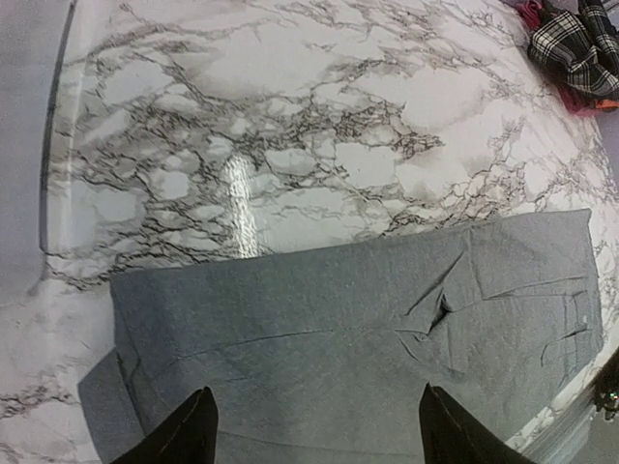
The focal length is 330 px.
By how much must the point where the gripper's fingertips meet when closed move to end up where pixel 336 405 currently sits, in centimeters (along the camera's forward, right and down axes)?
(12.2, 1.4, 6.7)

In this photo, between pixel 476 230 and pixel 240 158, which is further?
pixel 476 230

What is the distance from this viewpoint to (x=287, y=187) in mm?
243

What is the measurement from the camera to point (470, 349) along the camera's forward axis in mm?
266

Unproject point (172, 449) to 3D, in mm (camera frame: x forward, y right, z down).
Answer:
(60, -33, 49)

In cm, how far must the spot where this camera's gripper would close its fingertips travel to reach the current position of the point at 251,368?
12.1

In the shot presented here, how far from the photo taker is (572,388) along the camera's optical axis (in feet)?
1.133

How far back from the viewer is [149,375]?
0.568 ft

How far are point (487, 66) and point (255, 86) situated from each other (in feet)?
1.096

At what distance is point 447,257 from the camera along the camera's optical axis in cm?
26.4

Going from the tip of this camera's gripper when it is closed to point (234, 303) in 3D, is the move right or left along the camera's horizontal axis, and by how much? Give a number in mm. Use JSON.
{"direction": "left", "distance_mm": 54}

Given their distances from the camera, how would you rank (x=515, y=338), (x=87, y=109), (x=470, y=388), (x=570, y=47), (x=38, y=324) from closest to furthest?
(x=38, y=324)
(x=87, y=109)
(x=470, y=388)
(x=515, y=338)
(x=570, y=47)

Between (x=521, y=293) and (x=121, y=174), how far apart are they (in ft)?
1.288

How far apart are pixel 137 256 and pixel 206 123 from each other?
111 mm

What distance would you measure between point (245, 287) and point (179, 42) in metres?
0.214

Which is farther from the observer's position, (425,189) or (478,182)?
(478,182)

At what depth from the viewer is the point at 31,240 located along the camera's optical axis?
168 mm

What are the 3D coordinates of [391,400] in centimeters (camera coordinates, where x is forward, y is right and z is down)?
(23.1, 6.0, 12.8)

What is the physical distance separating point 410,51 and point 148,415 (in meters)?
0.414

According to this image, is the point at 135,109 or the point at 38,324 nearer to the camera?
the point at 38,324

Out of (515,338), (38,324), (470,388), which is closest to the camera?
(38,324)

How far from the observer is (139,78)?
0.703 ft

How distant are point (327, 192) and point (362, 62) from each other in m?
0.147

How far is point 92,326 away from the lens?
181mm

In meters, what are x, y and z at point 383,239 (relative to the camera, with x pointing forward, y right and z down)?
(0.250, 0.053, 0.000)

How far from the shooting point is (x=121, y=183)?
202 millimetres

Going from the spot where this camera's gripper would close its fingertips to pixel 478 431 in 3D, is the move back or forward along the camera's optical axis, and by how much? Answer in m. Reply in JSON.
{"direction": "back", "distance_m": 0.031}
